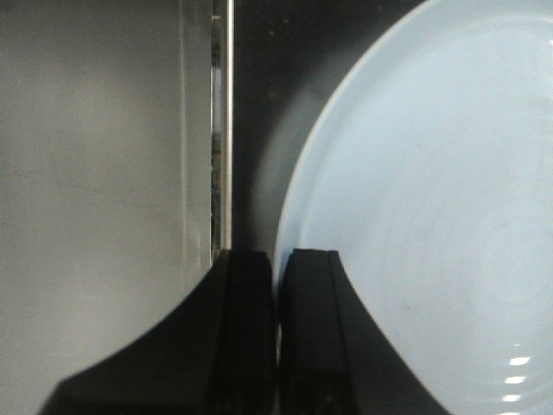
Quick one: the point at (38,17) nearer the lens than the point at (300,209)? no
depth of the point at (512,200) 15.1 cm
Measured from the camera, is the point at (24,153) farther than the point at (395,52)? yes
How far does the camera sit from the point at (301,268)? 10.4 cm
